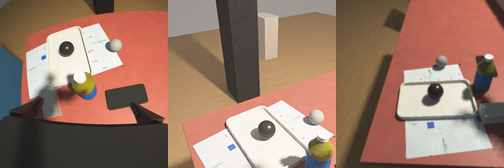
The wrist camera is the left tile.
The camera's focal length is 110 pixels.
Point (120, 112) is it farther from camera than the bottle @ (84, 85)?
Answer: yes
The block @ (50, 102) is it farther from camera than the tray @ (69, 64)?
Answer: no
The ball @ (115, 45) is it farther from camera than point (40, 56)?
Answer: no
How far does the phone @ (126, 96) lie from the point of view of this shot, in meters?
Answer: It's roughly 0.379m from the lens.
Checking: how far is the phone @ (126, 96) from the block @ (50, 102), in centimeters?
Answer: 27.6cm or so.
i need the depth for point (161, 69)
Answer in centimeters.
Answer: 39.0cm or so.
